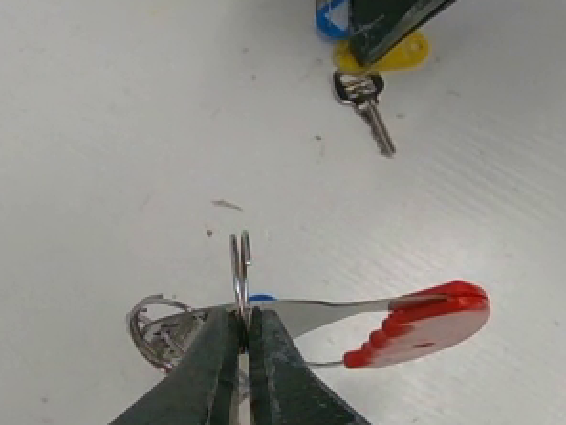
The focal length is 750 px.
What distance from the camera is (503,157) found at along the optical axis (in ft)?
1.219

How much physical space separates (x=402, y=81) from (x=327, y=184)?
0.067 meters

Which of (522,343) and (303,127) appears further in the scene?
(303,127)

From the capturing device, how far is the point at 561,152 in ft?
1.218

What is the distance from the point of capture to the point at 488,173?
1.213 ft

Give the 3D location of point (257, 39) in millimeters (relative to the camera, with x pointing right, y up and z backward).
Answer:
(-14, 91, -397)

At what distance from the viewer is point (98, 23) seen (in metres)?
0.403

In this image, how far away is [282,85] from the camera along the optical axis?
1.273 feet

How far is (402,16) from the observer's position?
12.82 inches

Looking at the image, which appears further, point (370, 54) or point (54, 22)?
point (54, 22)

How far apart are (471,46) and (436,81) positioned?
0.087 feet

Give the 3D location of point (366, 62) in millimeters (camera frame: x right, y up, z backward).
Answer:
(41, 74, -377)

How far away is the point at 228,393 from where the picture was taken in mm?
99

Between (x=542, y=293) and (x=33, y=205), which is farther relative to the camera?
(x=33, y=205)

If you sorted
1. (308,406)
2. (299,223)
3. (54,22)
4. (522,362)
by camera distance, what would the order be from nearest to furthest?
(308,406)
(522,362)
(299,223)
(54,22)

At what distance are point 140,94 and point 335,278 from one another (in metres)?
0.139

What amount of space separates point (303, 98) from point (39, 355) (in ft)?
0.595

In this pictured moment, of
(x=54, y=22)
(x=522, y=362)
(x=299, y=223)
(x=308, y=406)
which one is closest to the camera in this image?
(x=308, y=406)

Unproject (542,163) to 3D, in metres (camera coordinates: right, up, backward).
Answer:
(0.125, 0.024, -0.370)

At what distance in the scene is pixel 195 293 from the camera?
1.170 feet

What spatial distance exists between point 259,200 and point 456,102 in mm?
111

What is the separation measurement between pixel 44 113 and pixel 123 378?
0.145 metres

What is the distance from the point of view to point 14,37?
0.403 meters
